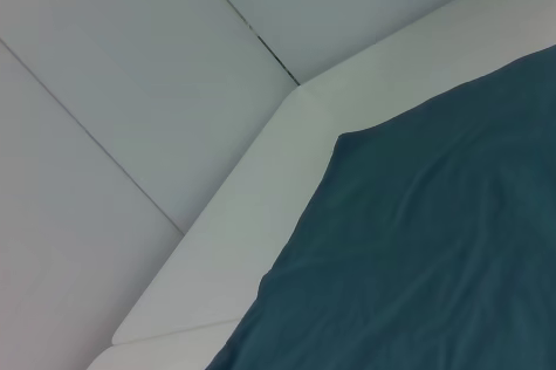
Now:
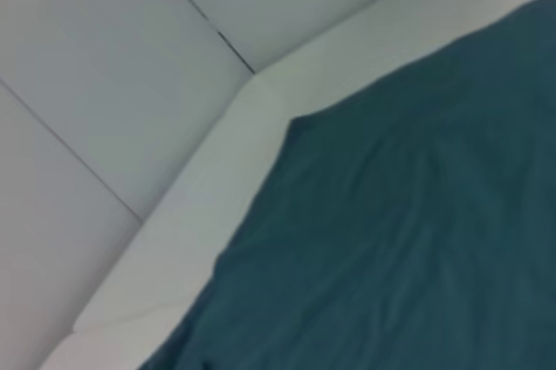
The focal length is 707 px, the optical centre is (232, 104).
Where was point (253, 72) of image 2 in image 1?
[298, 83]
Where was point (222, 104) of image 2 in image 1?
[265, 115]
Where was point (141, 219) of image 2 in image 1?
[181, 231]
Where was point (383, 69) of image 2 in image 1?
[439, 87]
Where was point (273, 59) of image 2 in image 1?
[318, 70]
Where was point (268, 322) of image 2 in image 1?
[320, 355]
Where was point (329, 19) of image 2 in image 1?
[378, 31]
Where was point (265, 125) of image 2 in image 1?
[310, 140]
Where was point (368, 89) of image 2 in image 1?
[423, 107]
